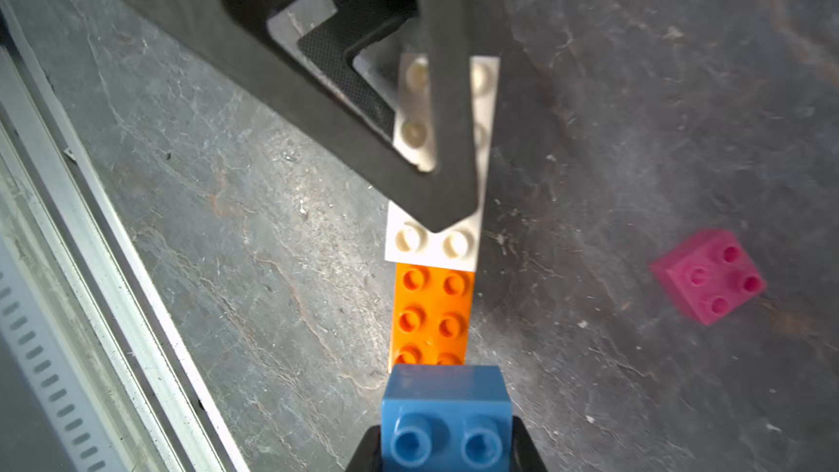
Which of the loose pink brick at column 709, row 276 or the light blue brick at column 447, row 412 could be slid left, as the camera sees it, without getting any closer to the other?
the light blue brick

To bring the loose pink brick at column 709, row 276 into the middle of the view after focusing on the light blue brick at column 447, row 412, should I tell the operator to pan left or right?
right

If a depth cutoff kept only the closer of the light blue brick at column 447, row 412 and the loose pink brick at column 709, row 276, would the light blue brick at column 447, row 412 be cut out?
no

